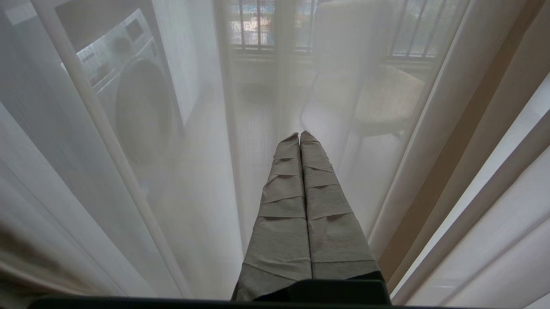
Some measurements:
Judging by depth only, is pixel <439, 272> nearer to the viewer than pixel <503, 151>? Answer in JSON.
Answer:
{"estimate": false}
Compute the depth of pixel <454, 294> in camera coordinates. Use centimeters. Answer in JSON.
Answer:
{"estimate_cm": 74.8}
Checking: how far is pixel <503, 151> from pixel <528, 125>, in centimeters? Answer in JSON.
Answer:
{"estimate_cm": 5.0}
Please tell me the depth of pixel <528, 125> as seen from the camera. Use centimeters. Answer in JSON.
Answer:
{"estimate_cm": 34.8}
